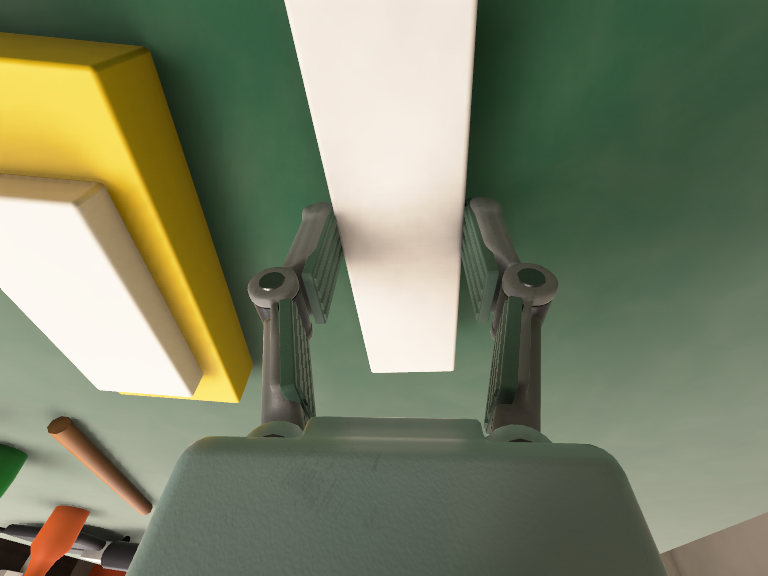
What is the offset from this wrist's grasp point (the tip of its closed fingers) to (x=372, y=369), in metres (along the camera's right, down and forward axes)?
(-0.013, 0.066, 0.071)

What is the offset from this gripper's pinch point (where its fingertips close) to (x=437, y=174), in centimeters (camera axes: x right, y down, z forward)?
(1.2, -2.2, -1.5)

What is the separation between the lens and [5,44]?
120mm

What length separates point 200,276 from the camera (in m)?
0.187

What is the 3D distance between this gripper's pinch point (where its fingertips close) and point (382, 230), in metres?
0.009

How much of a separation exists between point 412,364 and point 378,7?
163 millimetres

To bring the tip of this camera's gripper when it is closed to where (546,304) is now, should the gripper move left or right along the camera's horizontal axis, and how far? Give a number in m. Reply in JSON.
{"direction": "right", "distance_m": 0.039}

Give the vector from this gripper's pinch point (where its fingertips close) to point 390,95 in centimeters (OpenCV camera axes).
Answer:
(-0.4, -4.1, -3.2)

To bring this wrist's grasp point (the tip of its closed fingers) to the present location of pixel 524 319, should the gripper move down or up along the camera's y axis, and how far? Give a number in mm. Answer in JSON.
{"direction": "down", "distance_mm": 25}

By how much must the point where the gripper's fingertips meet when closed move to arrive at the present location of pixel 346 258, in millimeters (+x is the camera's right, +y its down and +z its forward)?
(-22, 4, 13)

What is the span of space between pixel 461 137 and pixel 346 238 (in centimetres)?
5.7

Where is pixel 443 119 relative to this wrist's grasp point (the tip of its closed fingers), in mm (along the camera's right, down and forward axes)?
(12, -35, -28)

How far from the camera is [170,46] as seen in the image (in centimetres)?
13.4

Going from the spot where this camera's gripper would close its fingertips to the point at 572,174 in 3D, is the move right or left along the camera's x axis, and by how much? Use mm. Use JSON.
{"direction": "right", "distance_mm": 82}

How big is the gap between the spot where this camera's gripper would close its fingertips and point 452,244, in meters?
0.022

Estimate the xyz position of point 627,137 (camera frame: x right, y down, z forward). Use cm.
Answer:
(10.5, -6.5, 15.0)

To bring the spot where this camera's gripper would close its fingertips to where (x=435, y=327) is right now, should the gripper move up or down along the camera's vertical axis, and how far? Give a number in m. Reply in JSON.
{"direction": "down", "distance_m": 0.037}

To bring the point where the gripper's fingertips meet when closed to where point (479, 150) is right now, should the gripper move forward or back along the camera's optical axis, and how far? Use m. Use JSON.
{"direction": "forward", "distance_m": 0.021}

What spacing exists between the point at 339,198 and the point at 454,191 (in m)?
0.042

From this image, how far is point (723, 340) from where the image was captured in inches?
9.45
